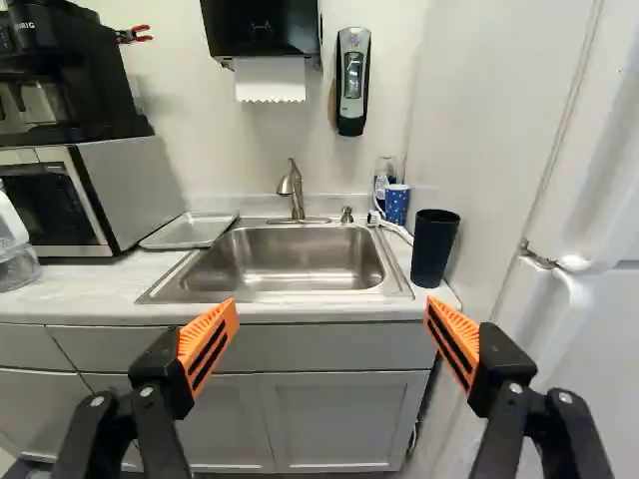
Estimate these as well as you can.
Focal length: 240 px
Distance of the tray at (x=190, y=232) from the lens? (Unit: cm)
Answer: About 84.4 cm.
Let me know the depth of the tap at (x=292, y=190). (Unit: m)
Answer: About 0.692 m.
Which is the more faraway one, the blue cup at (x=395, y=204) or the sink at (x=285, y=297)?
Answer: The blue cup.
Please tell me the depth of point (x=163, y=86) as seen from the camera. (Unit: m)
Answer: About 0.793 m.
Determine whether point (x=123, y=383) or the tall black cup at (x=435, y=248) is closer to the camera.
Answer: The tall black cup at (x=435, y=248).
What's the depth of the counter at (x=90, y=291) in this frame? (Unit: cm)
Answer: About 55.7 cm.
